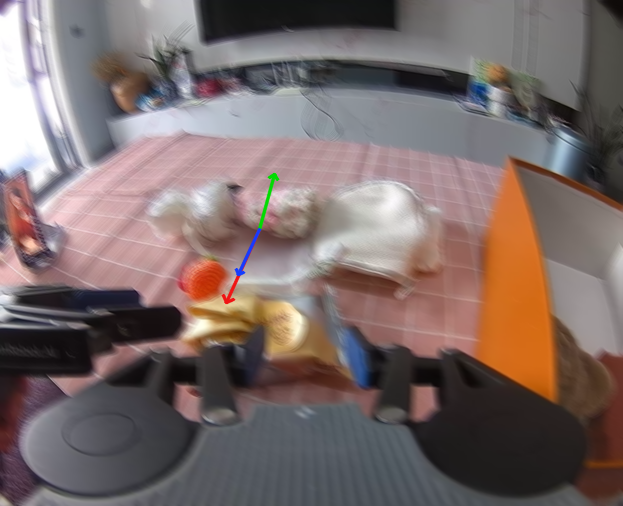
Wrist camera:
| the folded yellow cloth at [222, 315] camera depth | 22 cm |
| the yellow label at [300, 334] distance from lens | 20 cm |
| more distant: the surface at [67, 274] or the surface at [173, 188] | The surface at [173, 188] |
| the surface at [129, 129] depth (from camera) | 189 cm |
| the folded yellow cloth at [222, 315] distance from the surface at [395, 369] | 17 cm |
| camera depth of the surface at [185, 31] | 145 cm |
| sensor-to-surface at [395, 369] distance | 8 cm |
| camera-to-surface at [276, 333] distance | 21 cm |
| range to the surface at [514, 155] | 117 cm |
